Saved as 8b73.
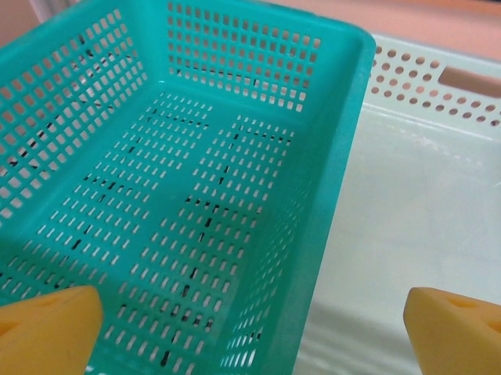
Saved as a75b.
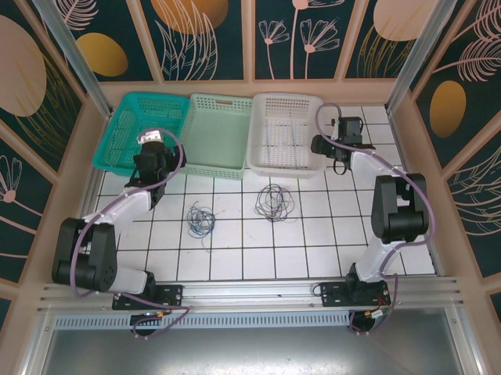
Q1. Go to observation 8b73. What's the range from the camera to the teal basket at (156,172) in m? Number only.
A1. 0.297

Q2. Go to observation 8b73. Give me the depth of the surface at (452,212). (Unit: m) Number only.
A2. 0.291

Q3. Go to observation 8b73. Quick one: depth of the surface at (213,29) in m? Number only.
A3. 0.316

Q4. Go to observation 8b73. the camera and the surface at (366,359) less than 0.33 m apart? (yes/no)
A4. Yes

